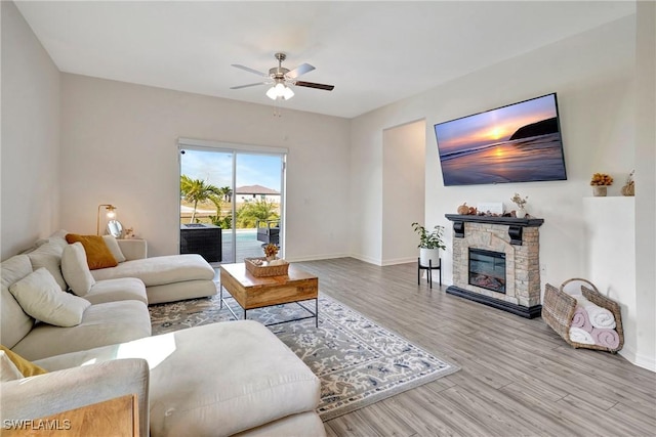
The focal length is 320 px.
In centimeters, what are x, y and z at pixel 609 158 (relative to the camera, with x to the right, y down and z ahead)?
(274, -59, 310)

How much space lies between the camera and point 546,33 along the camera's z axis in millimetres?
3340

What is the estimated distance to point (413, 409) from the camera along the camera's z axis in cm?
192

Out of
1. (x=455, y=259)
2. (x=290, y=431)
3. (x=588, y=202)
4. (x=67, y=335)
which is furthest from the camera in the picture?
(x=455, y=259)

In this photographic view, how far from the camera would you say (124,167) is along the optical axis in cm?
504

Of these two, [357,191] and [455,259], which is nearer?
[455,259]

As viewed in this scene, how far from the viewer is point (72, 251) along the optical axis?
2697mm

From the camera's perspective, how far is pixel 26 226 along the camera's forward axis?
130 inches

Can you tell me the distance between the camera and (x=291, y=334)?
9.80ft

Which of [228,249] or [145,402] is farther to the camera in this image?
[228,249]

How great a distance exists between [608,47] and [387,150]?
349 cm

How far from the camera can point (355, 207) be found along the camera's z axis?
700cm

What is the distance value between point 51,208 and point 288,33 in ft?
12.7

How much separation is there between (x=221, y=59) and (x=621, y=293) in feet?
15.9

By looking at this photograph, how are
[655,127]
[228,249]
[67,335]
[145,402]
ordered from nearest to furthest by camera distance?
[145,402] → [67,335] → [655,127] → [228,249]

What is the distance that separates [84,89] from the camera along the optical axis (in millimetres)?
4738

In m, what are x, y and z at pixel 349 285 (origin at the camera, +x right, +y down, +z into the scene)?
(0.32, 1.00, 4.79)

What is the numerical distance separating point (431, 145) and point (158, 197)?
452cm

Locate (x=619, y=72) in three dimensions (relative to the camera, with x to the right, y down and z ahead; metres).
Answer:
(2.78, -1.40, 3.04)

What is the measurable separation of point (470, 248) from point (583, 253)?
3.99 ft

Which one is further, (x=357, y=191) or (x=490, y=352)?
(x=357, y=191)

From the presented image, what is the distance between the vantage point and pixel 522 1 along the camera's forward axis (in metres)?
2.84

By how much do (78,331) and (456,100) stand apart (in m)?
4.93
